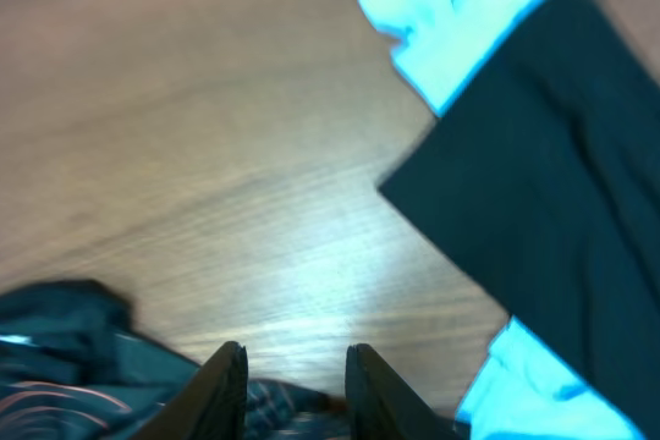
> gripper has to go left to reach the black garment at [540, 183]?
No
> does the gripper need to shift left to line up with the light-blue garment at [531, 401]
No
> How far ahead of the fingertips is the black garment at [540, 183], measured along the gripper's pointing direction in millimetres?
Around 197 mm
> Compute the distance along the gripper's forward axis from the finger tips to the light-blue garment at [531, 401]. Measure in millimetres.
Around 122 mm
